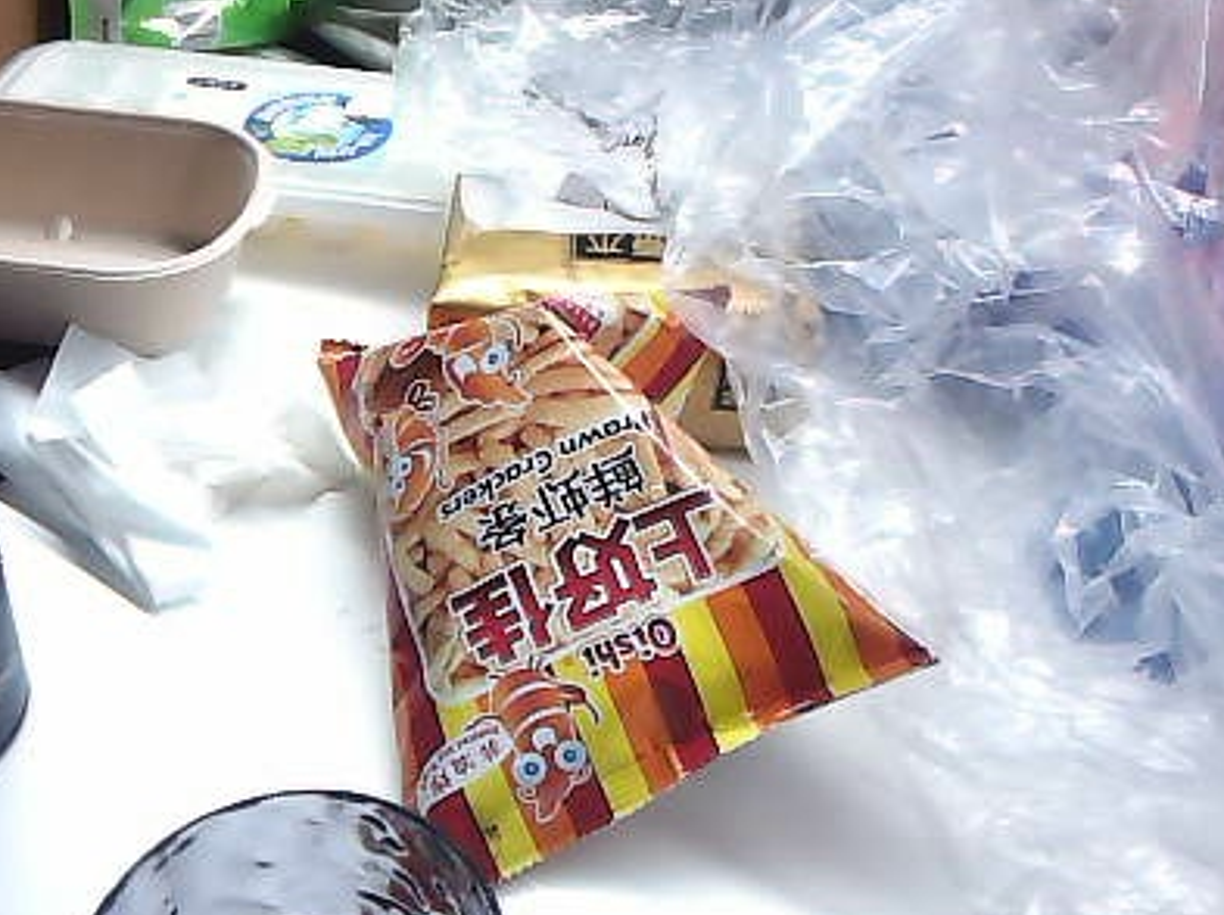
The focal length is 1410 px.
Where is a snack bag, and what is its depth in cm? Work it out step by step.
Position in the image: (608, 620)
Opposite edges: (461, 324), (690, 770)
Size in pixels = sqrt((690 - 461)^2 + (770 - 324)^2) = 501 px
Real size ≈ 14.7 cm
Distance = focal length * real size / size in pixels = 1410 * 14.7 / 501 = 41.4 cm
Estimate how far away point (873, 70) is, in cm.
39.9
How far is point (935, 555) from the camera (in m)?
0.355
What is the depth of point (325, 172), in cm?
58.1
